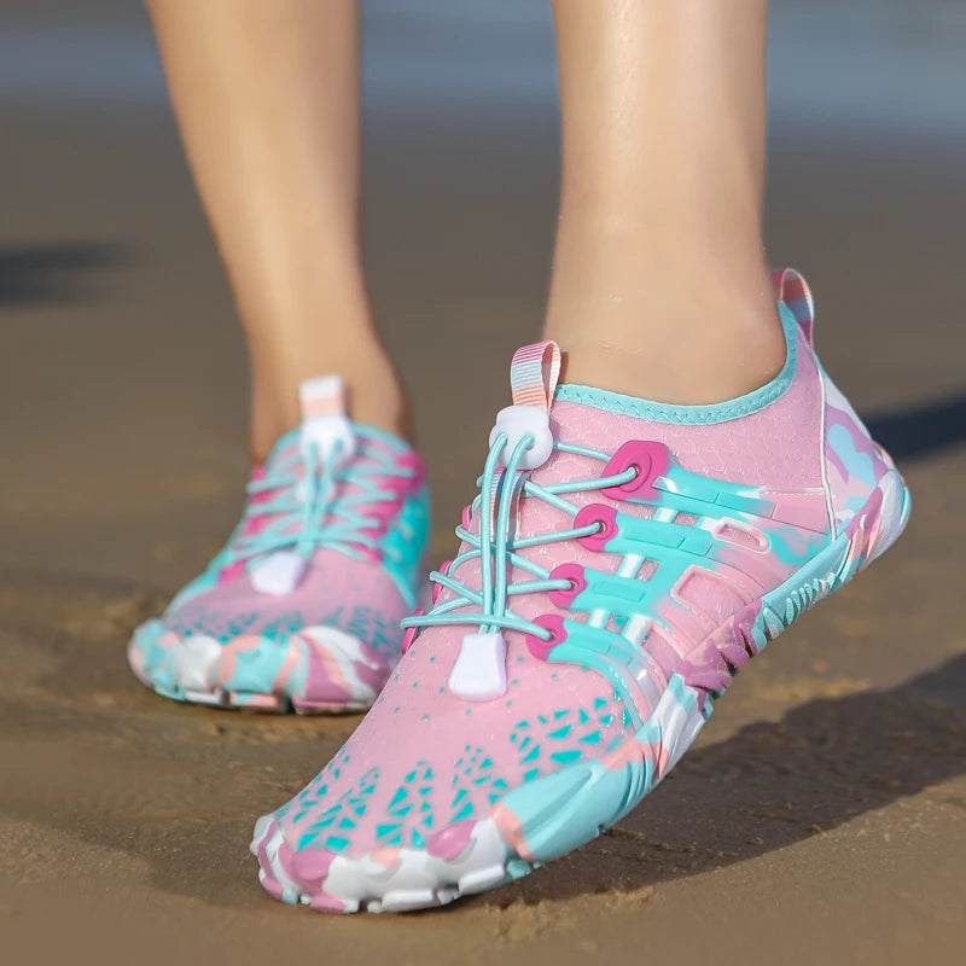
How far are the rubber outsole near 580,784 and the spot at 127,611 from each other? [mm] Answer in a sentence.
=> distance from the rubber outsole near 580,784 to the spot at 127,611 is roughly 430 mm
Depth reading at the rubber outsole near 580,784? [mm] Tell me briefly.
=> The depth at the rubber outsole near 580,784 is 781 mm.
What's the range from the camera to the spot at 621,770? [mm] Tell me briefly.
=> The spot at 621,770 is at a depth of 791 mm.
Is the spot at 604,3 more in the foreground than the spot at 127,611? Reply YES or NO.
=> YES
At what distance from the camera does the spot at 496,670 appear? [mm] Answer in a sentence.
=> The distance from the camera to the spot at 496,670 comes out to 816 mm.
Using depth, how far is the spot at 496,670 from the spot at 604,3? [mm] Answer in a sentence.
=> The 3D distance between the spot at 496,670 and the spot at 604,3 comes to 233 mm.
